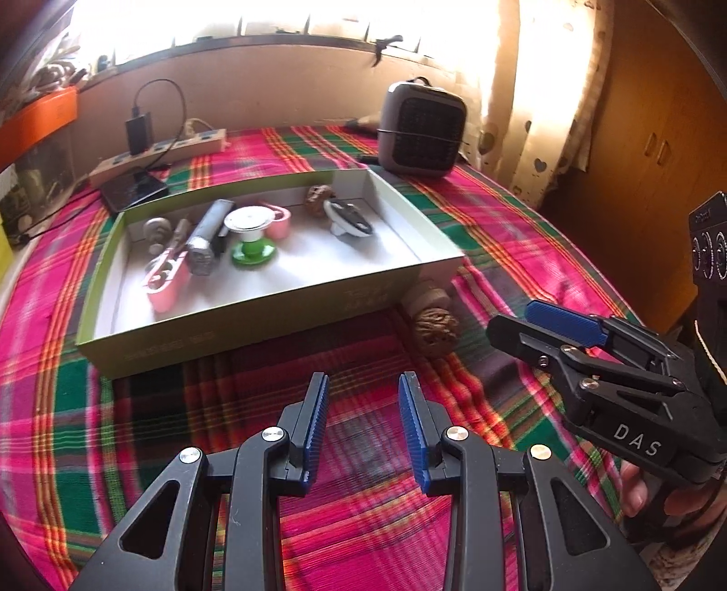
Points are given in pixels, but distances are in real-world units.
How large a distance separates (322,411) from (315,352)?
62 millimetres

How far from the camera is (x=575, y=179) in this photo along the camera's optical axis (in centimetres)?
70.9

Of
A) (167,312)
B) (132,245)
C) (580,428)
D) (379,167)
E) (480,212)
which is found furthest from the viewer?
(379,167)

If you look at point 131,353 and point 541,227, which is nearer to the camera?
point 131,353

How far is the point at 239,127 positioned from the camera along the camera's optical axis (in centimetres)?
45.3

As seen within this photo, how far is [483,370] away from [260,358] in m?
0.133

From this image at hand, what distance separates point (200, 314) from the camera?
11.2cm

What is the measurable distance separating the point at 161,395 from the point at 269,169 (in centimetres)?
29.2

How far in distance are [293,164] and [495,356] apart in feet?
1.072

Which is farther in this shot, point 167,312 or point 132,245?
point 132,245

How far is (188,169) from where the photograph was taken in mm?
294

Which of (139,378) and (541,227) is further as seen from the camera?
(541,227)

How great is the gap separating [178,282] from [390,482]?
0.561ft

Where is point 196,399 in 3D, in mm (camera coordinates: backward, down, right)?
(-121, 47, -87)

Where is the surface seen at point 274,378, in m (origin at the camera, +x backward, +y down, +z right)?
(-0.138, 0.036, -0.047)

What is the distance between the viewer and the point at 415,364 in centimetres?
15.8

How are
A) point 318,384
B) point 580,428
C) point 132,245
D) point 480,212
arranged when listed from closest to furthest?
point 580,428 → point 318,384 → point 132,245 → point 480,212

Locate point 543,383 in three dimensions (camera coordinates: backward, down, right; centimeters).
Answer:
(-16.2, 5.2, 12.6)

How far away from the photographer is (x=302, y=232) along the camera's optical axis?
223mm

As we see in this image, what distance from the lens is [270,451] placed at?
0.069m

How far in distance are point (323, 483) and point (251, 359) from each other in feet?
0.247

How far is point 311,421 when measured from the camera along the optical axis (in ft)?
0.275

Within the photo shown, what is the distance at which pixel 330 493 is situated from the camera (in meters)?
0.105
